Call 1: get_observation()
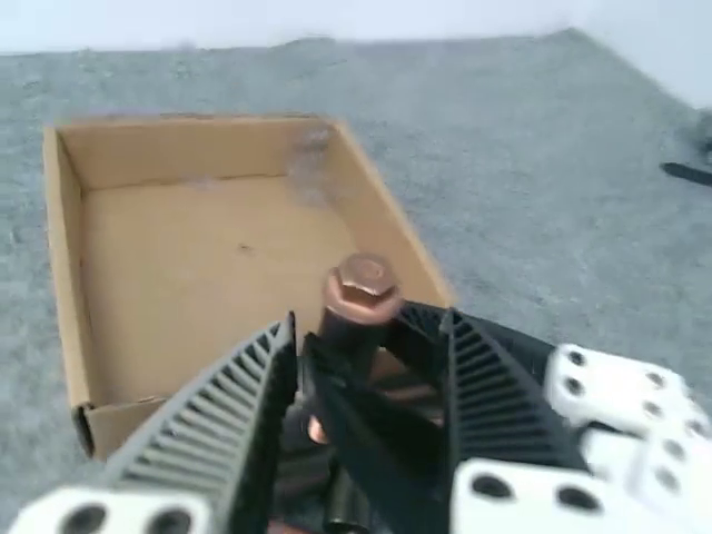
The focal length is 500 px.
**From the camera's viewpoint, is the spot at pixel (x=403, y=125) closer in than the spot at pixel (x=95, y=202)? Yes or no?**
No.

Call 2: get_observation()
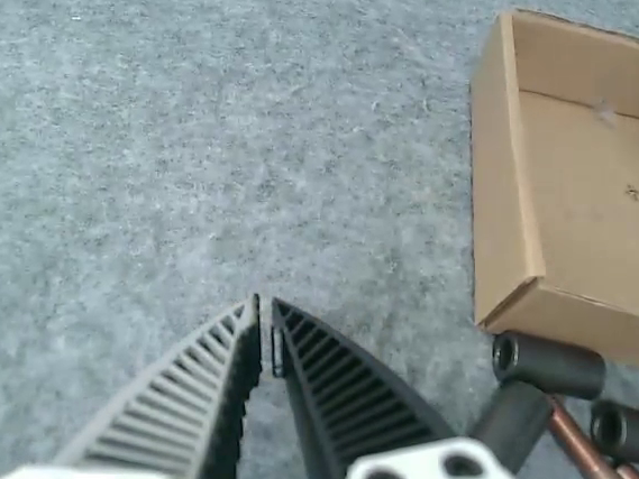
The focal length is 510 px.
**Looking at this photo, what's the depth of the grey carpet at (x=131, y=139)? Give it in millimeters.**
200 millimetres.

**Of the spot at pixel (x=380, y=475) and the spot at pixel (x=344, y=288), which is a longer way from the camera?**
The spot at pixel (x=344, y=288).

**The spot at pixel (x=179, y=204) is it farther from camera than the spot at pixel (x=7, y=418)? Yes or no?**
Yes.

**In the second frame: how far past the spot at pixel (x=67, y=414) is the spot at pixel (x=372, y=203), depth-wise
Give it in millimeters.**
54 millimetres.

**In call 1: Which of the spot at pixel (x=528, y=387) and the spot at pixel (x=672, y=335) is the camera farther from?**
The spot at pixel (x=672, y=335).

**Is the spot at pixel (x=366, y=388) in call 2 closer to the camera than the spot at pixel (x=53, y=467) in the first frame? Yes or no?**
Yes.

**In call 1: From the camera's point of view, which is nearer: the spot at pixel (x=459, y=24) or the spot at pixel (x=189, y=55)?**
The spot at pixel (x=189, y=55).

